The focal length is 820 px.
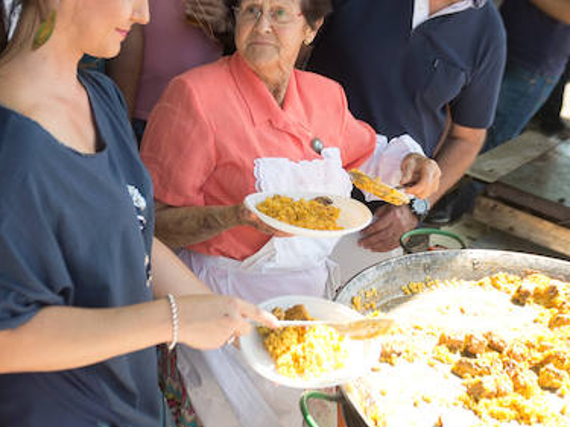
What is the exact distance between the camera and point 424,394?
69.6 inches

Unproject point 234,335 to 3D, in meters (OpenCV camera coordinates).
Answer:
(-0.09, 0.22, 1.51)

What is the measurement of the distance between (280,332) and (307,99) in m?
0.84

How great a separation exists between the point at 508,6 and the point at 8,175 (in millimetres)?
3993

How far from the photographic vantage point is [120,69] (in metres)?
3.02

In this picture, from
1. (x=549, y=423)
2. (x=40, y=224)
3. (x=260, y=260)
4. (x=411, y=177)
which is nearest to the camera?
(x=40, y=224)

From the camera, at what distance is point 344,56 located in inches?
106

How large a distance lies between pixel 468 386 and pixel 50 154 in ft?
3.36

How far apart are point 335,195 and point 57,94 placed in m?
0.83

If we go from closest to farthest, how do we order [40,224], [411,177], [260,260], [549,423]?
[40,224] → [549,423] → [260,260] → [411,177]

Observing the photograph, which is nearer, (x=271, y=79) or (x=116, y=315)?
(x=116, y=315)

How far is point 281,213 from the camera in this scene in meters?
1.80

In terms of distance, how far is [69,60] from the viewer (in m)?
1.46

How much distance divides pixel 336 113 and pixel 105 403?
44.8 inches

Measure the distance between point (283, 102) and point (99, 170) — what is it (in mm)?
840

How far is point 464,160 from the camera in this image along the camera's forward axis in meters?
2.80

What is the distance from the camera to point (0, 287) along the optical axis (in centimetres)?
128

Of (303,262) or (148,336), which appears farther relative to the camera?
(303,262)

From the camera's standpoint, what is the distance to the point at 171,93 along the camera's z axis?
6.59 ft

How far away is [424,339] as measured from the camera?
1940 millimetres

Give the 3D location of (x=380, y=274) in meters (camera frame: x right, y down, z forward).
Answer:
(0.23, 0.14, 2.03)

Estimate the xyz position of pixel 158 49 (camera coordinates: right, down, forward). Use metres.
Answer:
(-0.48, -0.62, 3.06)

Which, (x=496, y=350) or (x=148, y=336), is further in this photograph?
(x=496, y=350)
